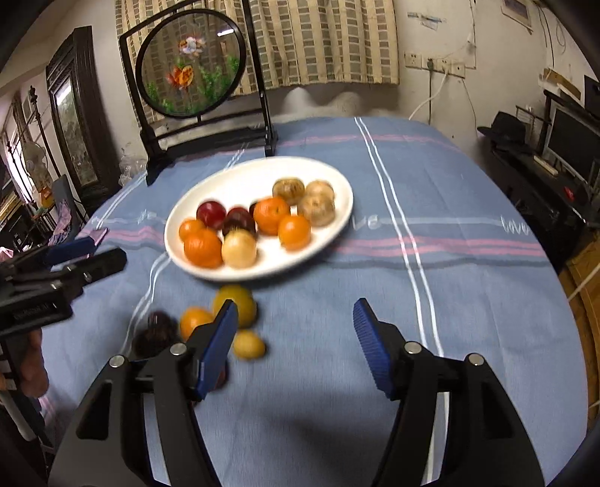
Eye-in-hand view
1. Guess how far point x=175, y=324 is from the lens. Give it in cm.
21
2. For this image, is the camera closer to point x=364, y=309 or not, when compared with point x=386, y=267? (yes/no)
Yes
3. I'd like the distance from the camera to point x=204, y=174. Give it in cm.
46
4. What depth does the camera see point x=464, y=166 at? Give it in cm.
34
5. Of point x=390, y=391 and point x=207, y=411, which has the smaller depth?
point x=390, y=391
6. How far from point x=204, y=174 is point x=364, y=309? Give it in cm.
46
